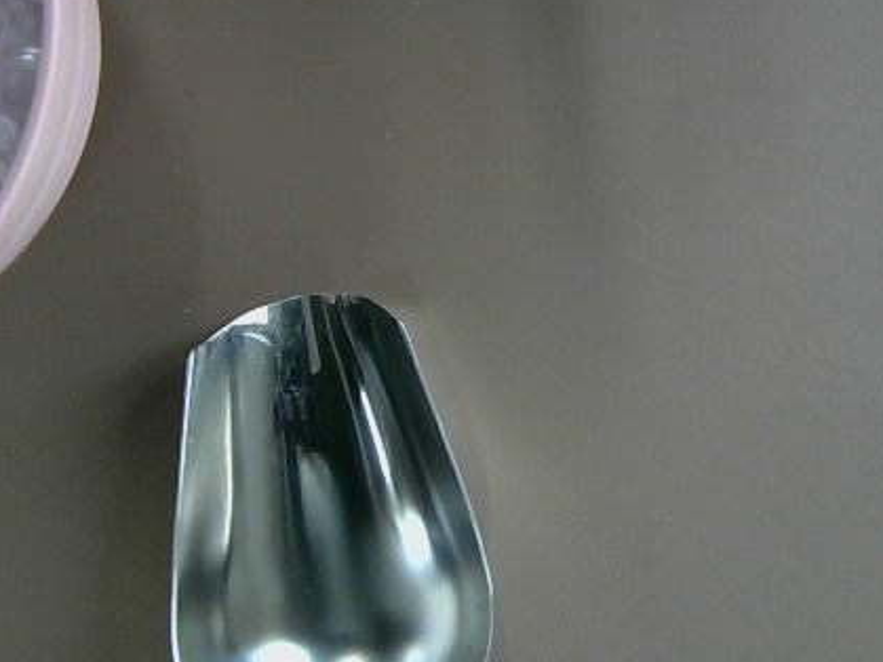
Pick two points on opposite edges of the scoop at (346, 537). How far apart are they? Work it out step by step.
Real span ≈ 9.4 cm
Edges: (173, 537), (481, 537)
Span in pixels = 481 − 173 = 308 px
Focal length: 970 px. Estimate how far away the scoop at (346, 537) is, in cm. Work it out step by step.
Depth = focal length × real span / span in pixels = 970 × 9.4 / 308 = 29.6 cm
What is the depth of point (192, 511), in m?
0.300
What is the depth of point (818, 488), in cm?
33.1
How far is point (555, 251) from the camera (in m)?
0.328
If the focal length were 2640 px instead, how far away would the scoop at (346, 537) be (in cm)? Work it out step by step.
Depth = focal length × real span / span in pixels = 2640 × 9.4 / 308 = 80.6 cm
